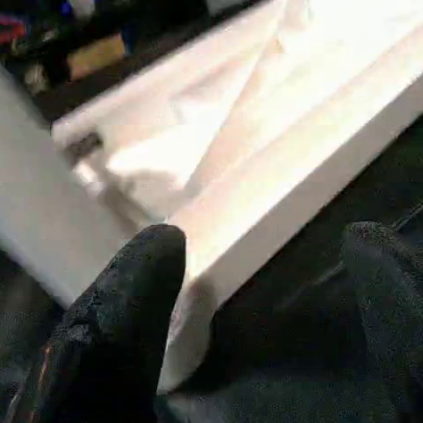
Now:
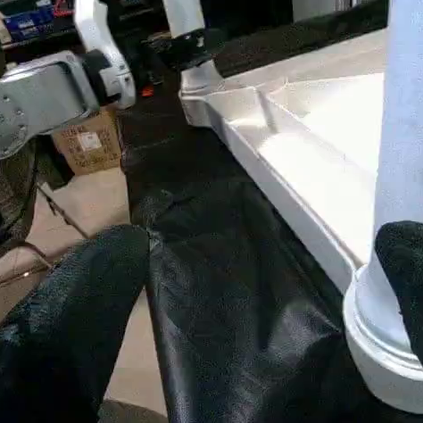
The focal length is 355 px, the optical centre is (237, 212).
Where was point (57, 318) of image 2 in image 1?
on the gripper
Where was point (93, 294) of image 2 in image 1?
on the gripper
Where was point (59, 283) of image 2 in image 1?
on the gripper
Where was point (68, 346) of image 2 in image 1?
on the gripper
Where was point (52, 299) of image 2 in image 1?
on the gripper
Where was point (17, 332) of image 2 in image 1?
on the gripper
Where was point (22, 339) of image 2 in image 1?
on the gripper
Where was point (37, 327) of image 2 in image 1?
on the gripper
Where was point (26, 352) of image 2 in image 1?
on the gripper
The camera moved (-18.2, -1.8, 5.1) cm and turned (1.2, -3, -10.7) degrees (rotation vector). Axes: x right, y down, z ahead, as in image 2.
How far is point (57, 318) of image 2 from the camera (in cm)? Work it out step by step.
Match in image 1: it moves with the camera, so can't triangulate
Depth ~ 6.3 cm
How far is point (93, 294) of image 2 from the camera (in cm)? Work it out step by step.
Match in image 1: it moves with the camera, so can't triangulate
Depth ~ 7.2 cm
